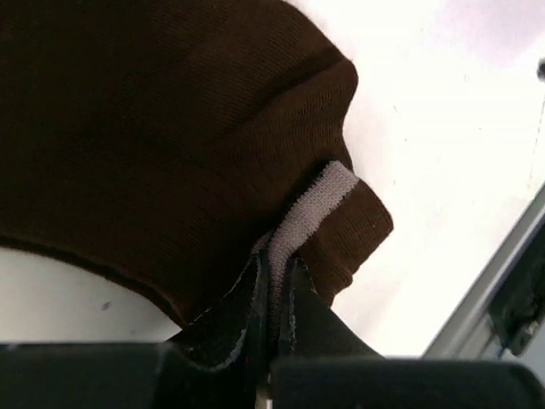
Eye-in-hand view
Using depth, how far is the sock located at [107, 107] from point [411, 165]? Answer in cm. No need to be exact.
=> 13 centimeters
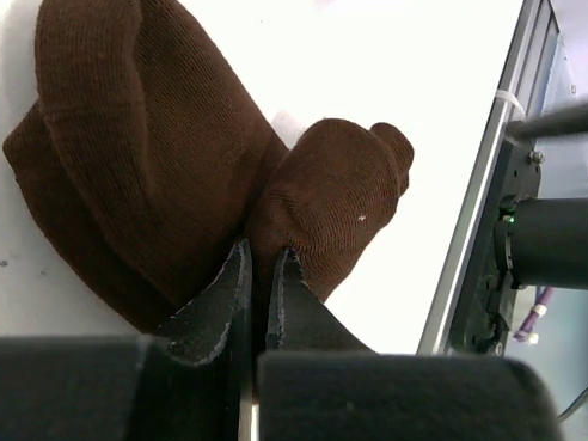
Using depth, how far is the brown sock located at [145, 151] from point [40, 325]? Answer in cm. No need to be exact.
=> 5 centimeters
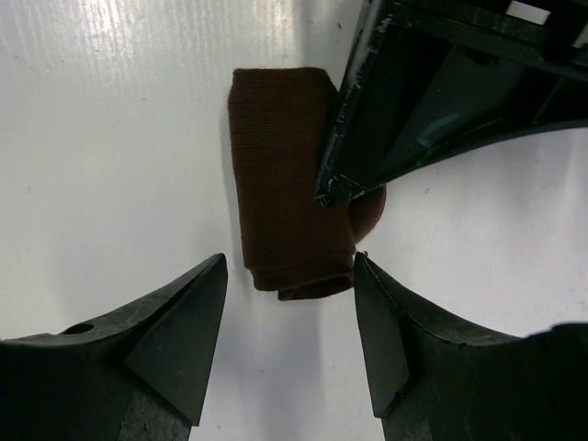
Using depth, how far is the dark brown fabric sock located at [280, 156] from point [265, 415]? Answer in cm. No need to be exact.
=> 15 centimeters
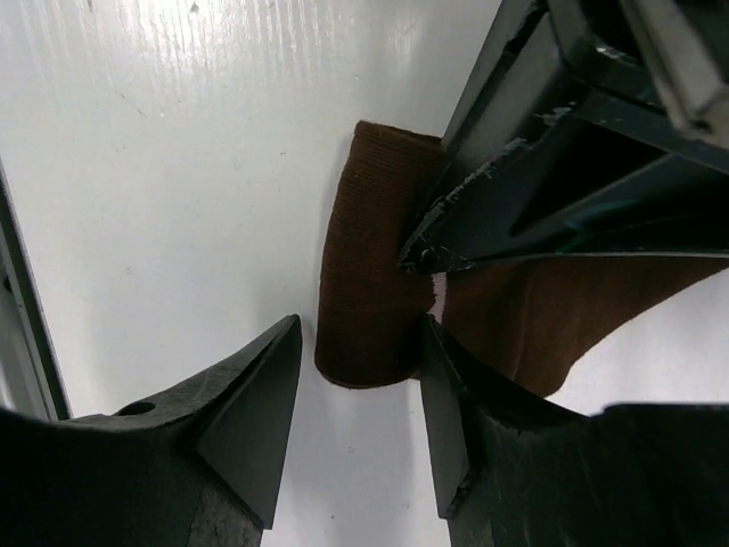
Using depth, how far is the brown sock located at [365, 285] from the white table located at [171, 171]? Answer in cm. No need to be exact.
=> 7 centimeters
